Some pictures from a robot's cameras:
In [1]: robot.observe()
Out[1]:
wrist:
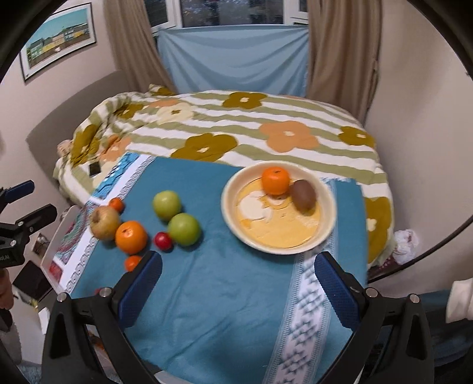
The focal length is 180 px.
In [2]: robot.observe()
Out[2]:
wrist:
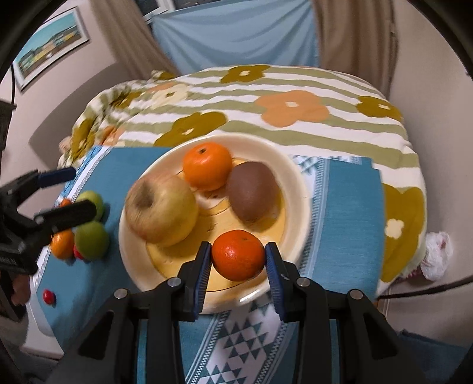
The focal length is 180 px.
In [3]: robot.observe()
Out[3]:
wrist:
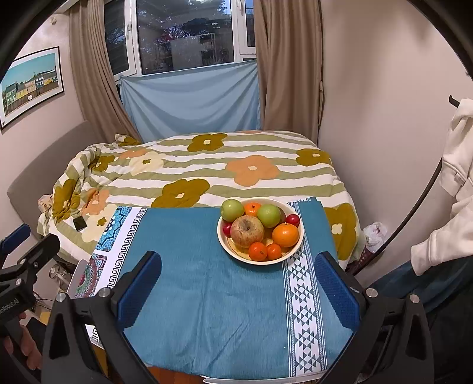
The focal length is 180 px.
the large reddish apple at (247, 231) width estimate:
70 mm
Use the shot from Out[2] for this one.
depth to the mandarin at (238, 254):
105 mm
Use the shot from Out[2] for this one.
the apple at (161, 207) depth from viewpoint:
136 mm
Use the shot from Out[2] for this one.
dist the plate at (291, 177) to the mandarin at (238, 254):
99 mm
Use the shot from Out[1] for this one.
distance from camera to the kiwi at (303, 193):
305 mm
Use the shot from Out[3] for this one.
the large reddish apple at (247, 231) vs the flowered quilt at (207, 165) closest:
the large reddish apple
